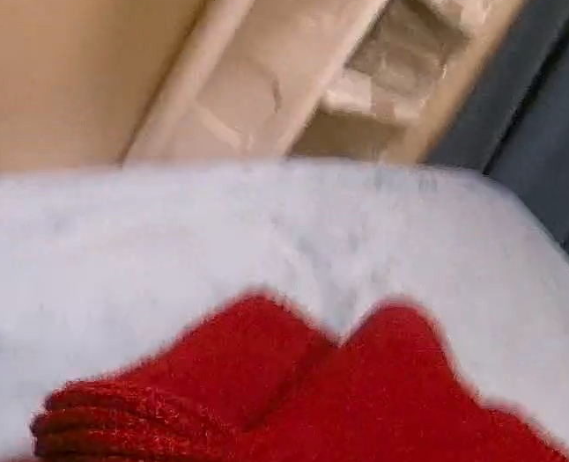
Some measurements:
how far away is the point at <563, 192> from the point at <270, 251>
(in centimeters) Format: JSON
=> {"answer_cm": 104.6}
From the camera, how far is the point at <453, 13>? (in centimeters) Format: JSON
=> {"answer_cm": 118.7}
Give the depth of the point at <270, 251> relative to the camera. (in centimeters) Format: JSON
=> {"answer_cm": 48.5}
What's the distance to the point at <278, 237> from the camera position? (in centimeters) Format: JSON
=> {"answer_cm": 51.4}
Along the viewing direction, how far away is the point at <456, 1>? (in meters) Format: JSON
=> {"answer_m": 1.197}
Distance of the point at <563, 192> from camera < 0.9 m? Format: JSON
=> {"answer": false}
